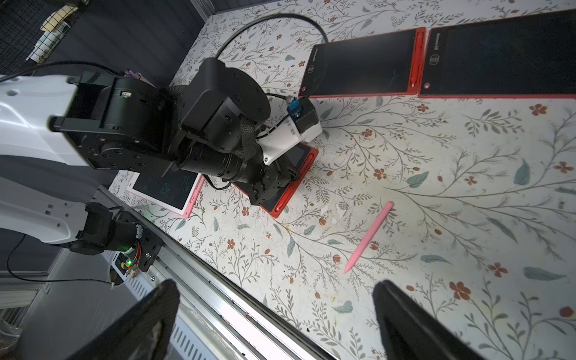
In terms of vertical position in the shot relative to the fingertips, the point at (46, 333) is further down.
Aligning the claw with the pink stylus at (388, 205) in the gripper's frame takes 16.0 centimetres to the right and 8.1 centimetres down.
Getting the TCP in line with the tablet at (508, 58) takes 33.7 centimetres to the right and 10.1 centimetres up.
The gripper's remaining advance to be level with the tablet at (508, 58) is 27.9 centimetres.
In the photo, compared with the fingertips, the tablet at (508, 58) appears higher.
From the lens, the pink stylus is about 29.8 centimetres away.
